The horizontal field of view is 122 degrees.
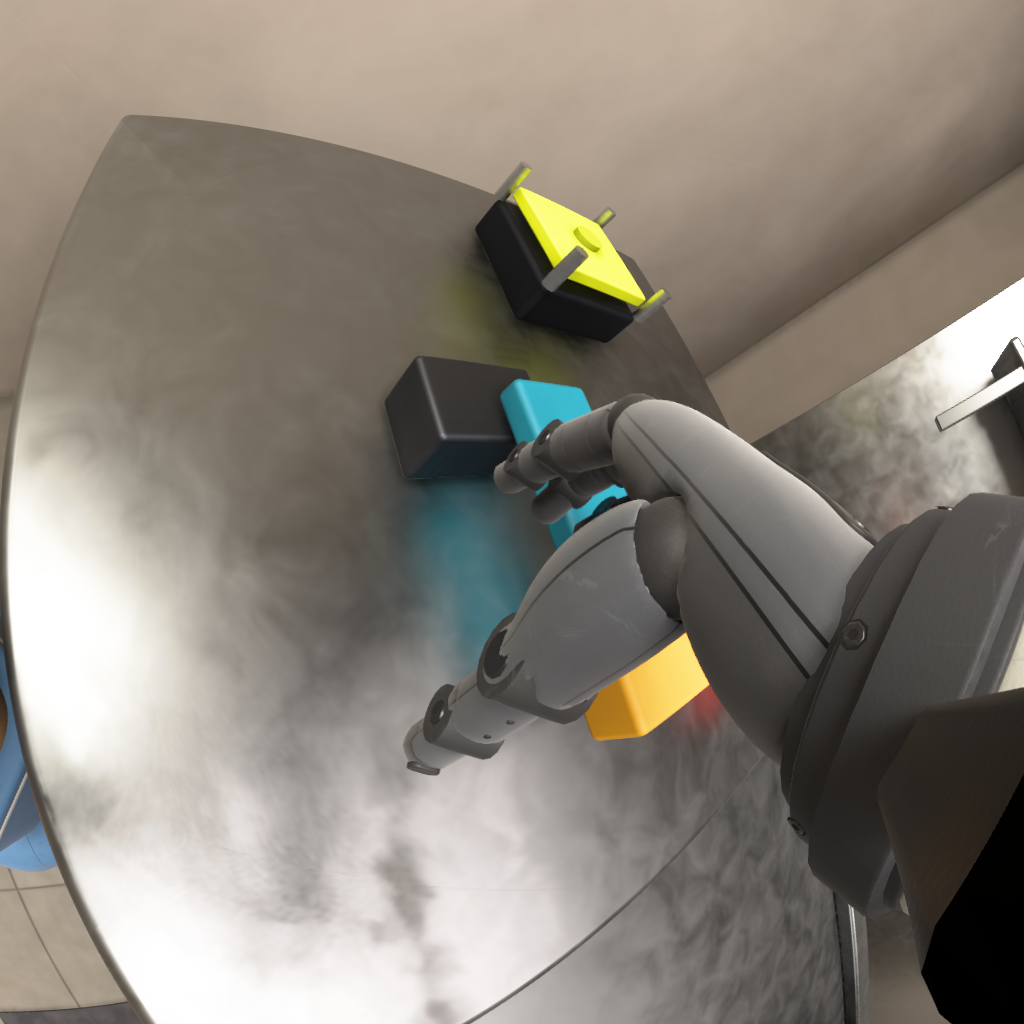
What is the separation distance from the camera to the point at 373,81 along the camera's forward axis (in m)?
0.542

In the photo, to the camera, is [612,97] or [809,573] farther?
[612,97]

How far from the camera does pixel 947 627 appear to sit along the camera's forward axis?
0.033m

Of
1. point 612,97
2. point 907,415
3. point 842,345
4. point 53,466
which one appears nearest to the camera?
point 53,466

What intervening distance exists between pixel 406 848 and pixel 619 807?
0.544 ft

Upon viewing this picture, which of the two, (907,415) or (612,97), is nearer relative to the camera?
(612,97)

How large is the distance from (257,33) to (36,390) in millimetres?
675

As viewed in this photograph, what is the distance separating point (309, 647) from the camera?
0.747 ft

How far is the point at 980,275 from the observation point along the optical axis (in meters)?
1.121

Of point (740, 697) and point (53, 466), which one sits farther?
point (53, 466)

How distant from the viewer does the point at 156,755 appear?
6.20 inches

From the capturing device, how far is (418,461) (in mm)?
288

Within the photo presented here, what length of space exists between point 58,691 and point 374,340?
310mm

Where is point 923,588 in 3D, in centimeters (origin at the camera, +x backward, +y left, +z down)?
(-3.8, -4.5, 0.8)

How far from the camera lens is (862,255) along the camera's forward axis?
55.60 inches

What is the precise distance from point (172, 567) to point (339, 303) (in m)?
0.235

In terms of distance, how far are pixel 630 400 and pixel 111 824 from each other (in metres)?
0.274

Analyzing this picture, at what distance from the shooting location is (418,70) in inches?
21.54

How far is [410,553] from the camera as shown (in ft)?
0.944

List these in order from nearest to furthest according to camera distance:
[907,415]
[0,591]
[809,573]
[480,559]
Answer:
[809,573] → [0,591] → [480,559] → [907,415]

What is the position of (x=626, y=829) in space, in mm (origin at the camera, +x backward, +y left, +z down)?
(-293, -84, 233)

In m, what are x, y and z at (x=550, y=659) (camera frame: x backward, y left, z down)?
(-0.096, -0.008, 0.031)

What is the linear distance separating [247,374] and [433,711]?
24.5cm
